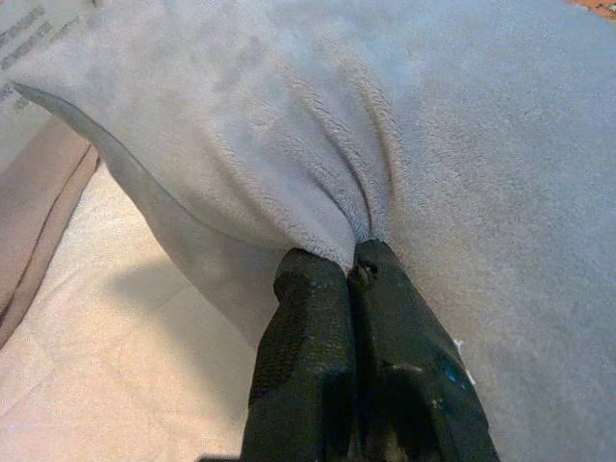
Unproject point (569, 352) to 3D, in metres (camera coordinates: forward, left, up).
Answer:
(0.083, -0.055, -0.025)

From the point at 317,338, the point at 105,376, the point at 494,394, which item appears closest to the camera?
the point at 317,338

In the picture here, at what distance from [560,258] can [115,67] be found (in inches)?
7.34

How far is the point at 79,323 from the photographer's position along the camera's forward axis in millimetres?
341

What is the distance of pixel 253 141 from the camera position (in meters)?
0.100

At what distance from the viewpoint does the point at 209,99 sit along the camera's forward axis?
12.5cm

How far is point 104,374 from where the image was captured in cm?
30.6

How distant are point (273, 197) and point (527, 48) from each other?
9.6 centimetres

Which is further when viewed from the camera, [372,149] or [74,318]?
[74,318]

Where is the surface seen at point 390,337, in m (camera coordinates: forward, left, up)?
(0.062, -0.013, -0.016)

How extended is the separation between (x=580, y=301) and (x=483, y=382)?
29 millimetres

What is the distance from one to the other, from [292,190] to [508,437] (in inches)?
2.71

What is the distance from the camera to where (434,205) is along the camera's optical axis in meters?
0.100

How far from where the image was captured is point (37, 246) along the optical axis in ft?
1.365

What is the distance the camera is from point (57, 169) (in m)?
0.504

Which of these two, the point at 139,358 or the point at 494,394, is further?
the point at 139,358

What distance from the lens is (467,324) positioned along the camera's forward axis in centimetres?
8.9

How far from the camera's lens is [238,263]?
12.4 centimetres

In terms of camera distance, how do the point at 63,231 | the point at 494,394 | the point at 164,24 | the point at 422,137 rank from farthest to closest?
the point at 63,231, the point at 164,24, the point at 422,137, the point at 494,394

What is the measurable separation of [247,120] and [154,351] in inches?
10.80

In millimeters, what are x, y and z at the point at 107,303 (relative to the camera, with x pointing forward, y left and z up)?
(357, 183, -63)

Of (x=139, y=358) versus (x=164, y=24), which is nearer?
(x=164, y=24)

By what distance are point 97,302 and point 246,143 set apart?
0.323 m
